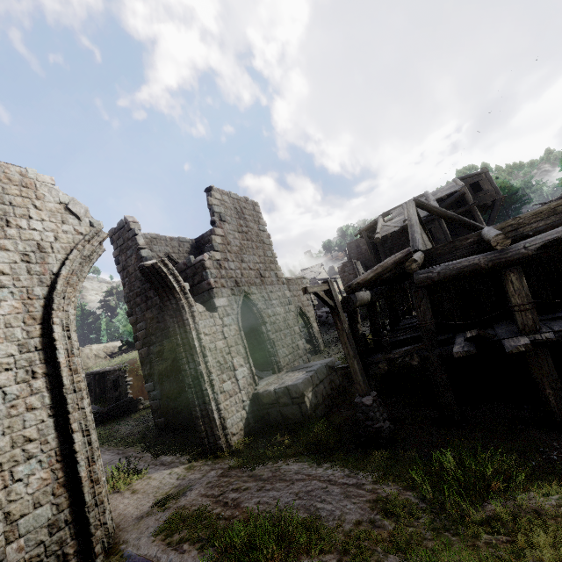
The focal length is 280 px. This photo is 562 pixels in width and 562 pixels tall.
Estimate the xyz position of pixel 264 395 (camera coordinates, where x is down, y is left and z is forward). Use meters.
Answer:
(4.33, 0.61, 10.62)

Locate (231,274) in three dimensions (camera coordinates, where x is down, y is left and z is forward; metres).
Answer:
(-0.30, 2.25, 12.73)

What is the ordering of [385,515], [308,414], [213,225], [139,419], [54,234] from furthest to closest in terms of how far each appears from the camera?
[139,419] → [213,225] → [308,414] → [54,234] → [385,515]

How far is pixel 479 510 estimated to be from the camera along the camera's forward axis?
4555 mm

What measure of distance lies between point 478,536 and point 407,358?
1070cm

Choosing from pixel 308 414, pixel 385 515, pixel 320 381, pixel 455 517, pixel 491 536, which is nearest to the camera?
pixel 491 536

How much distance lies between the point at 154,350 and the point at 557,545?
13691 mm

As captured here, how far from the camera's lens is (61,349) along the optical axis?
641 centimetres

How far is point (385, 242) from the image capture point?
23.9m

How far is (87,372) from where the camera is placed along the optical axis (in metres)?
23.3

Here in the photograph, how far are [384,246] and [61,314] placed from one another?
2256cm

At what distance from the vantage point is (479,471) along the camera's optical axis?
5.11m

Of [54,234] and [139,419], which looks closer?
[54,234]

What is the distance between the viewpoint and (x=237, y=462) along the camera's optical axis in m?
8.16

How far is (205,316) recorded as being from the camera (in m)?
10.7

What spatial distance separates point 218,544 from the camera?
16.9 ft

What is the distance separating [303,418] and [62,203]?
32.8 ft

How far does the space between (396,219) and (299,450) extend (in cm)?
2227

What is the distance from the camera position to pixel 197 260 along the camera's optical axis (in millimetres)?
11789

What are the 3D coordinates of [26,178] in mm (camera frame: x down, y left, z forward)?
(-2657, 6601, 7297)

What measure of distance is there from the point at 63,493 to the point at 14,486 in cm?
89

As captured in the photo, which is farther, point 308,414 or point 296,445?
point 308,414

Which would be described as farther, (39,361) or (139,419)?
(139,419)
